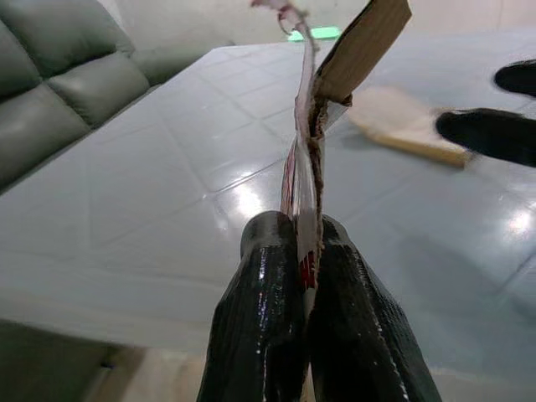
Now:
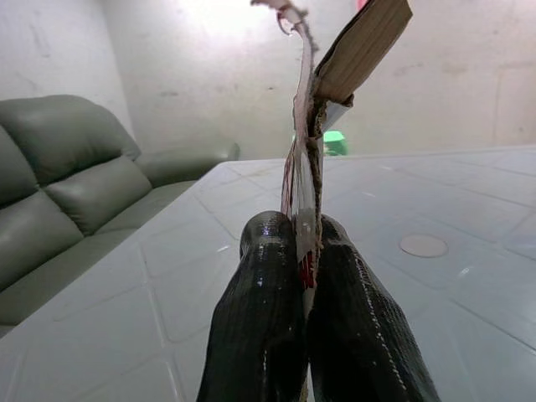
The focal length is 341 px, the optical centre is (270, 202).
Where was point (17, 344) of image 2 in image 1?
[75, 154]
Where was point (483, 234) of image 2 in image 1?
[416, 90]
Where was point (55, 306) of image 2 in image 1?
[94, 137]
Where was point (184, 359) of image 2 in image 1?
[190, 154]
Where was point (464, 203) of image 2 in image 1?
[413, 72]
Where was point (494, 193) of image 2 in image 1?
[441, 66]
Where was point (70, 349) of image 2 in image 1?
[113, 154]
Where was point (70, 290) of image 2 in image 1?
[102, 129]
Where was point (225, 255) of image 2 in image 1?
[218, 107]
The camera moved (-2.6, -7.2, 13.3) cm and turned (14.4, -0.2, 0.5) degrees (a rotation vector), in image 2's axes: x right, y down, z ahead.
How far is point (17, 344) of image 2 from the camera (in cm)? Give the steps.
Same point in image 1: (75, 154)
Lens distortion: small
Without the rotation = (75, 154) rotated by (-14.4, 0.2, -0.5) degrees = (77, 242)
Shift in y = 242 - 344 = -102 px
Pixels from centre = 242 - 202 = 40 px
Depth = (focal length * move down - pixels from centre * move ahead) / shift = (341 * (-7.2) - 40 * 13.3) / (-102) = (-2455.2 - 532) / (-102) = -2987.2 / (-102) = 29.3 cm
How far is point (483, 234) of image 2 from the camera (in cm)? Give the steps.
Same point in image 1: (416, 90)
Lens distortion: small
Without the rotation = (416, 90) rotated by (-14.4, 0.2, -0.5) degrees = (410, 178)
Shift in x = 410 - 483 = -73 px
Pixels from centre = 410 - 270 = 140 px
Depth = (focal length * move right - pixels from centre * move ahead) / shift = (341 * (-2.6) - 140 * 13.3) / (-73) = (-886.6 - 1862) / (-73) = -2748.6 / (-73) = 37.7 cm
